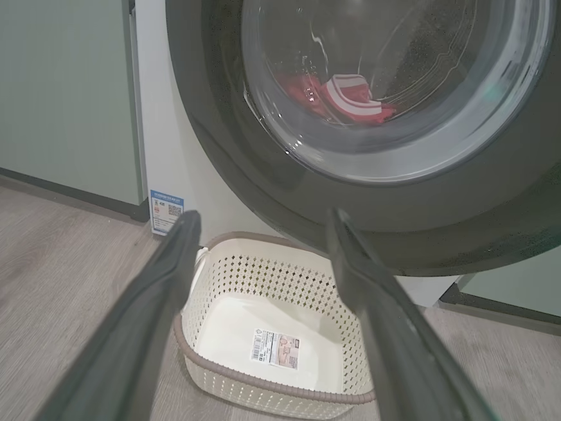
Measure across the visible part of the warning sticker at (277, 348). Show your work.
Real size ≈ 8.5 cm
Edges: (253, 344), (298, 353)
Size in the image = √((298 - 253)² + (353 - 344)²) = 46 px
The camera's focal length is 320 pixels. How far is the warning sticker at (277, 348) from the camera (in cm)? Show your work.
Distance = focal length × real size / size in the image = 320 × 8.5 / 46 = 59.1 cm
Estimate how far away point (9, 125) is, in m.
0.61
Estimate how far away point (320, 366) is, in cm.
56.4
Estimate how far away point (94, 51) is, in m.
0.49
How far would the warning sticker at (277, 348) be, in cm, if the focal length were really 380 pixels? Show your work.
Distance = focal length × real size / size in the image = 380 × 8.5 / 46 = 70.2 cm
